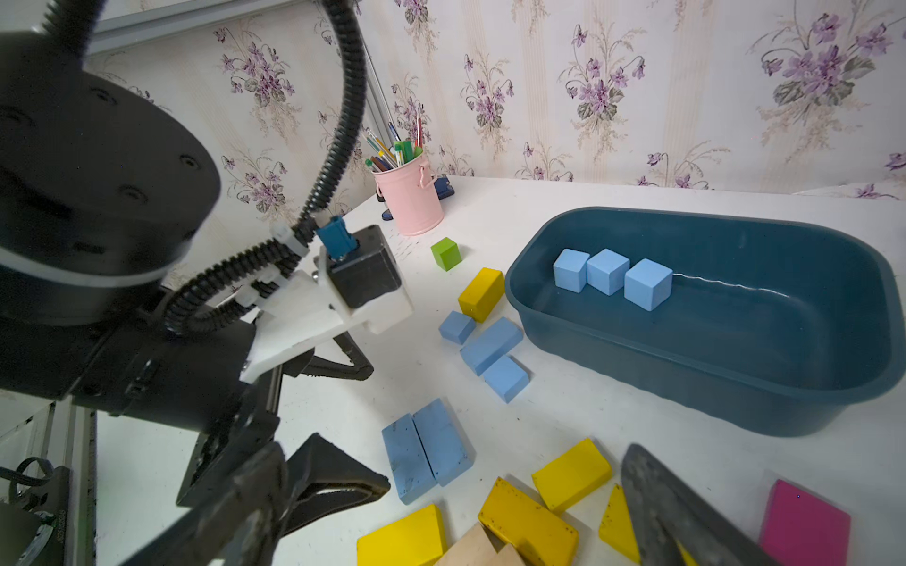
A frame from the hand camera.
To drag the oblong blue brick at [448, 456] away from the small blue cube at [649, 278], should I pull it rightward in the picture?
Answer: no
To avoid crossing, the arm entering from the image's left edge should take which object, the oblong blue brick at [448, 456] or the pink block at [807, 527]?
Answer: the oblong blue brick
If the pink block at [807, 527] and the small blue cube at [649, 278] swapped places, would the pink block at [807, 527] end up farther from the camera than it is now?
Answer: yes
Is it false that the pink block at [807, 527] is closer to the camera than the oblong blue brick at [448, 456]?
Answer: no
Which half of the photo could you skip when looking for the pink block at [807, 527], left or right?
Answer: left
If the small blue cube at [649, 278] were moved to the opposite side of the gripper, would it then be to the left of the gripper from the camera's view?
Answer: yes
